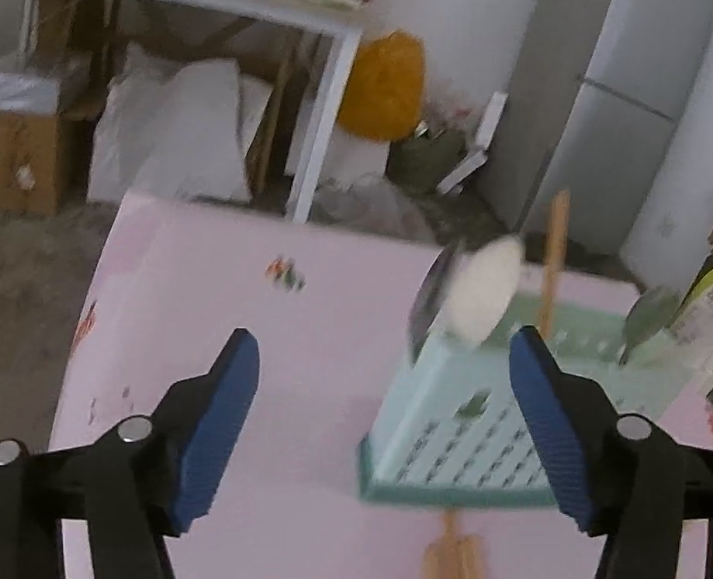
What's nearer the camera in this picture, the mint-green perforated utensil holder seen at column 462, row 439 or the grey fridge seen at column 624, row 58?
mint-green perforated utensil holder
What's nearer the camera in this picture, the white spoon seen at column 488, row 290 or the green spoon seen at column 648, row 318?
white spoon
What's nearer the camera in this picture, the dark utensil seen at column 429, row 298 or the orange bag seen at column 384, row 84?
dark utensil
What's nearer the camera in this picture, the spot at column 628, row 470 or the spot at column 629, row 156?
spot at column 628, row 470
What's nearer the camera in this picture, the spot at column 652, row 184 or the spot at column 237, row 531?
spot at column 237, row 531
